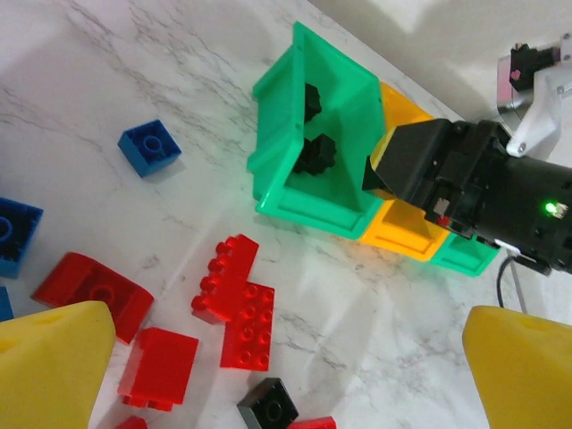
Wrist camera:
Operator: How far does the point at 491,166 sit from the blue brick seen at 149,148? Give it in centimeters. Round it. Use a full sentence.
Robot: As the crow flies, the blue brick seen at 149,148 to the point at 491,166 is 24 cm.
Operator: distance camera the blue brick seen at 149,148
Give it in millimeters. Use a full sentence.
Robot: The blue brick seen at 149,148 lies at roughly 267 mm from the camera.
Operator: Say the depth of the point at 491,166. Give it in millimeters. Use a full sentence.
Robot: From where the picture was taken, the point at 491,166 is about 207 mm away.
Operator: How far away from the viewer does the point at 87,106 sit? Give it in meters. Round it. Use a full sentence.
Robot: From the lens, the point at 87,106 is about 0.26 m away.
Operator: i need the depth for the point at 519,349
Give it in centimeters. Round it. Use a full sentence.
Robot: The distance between the lens and the point at 519,349 is 8 cm.
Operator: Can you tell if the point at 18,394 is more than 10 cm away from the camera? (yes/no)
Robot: No.
